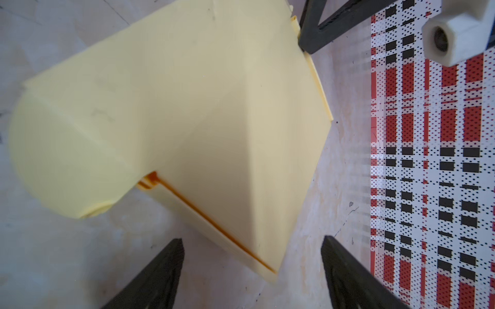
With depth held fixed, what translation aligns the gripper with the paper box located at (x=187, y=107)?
Left 2.9 cm; up 7.0 cm
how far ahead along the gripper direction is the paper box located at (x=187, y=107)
1.5 cm
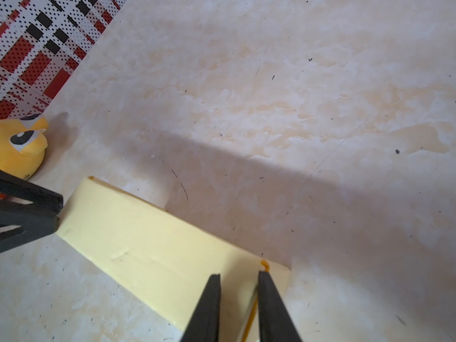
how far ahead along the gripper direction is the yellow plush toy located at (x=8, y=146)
21.7 cm
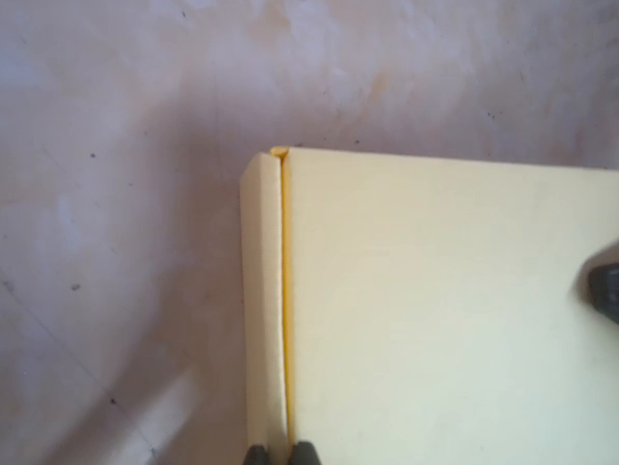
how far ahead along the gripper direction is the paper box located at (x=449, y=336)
3.2 cm
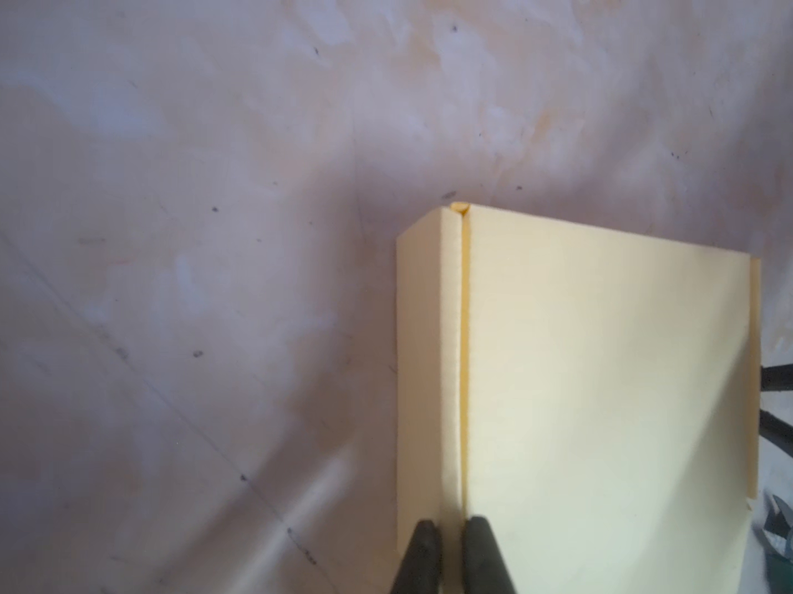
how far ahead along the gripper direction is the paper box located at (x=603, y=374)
3.7 cm
